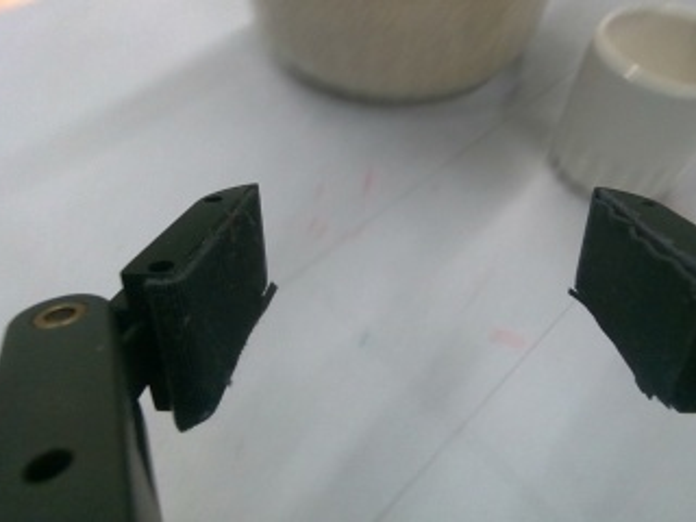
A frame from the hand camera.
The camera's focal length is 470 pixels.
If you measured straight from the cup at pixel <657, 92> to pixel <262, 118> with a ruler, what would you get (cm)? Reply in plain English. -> Measured in 3D, the distance from the cup at pixel <657, 92> to pixel <262, 118> is 19.3 cm.
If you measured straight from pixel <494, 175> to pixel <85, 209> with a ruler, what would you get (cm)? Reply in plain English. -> Measured in 3D, the distance from pixel <494, 175> to pixel <85, 209> is 20.0 cm.
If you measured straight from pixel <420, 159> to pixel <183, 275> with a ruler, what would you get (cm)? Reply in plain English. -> Measured in 3D, the distance from pixel <420, 159> to pixel <183, 275> is 18.7 cm.
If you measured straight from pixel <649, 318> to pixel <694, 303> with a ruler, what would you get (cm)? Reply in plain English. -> Measured in 3D, the distance from pixel <649, 318> to pixel <694, 303> is 1.1 cm.
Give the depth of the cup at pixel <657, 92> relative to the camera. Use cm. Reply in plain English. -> The estimated depth of the cup at pixel <657, 92> from the camera is 16.7 cm.
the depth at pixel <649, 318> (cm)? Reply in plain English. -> The camera sees pixel <649, 318> at a depth of 7.7 cm.
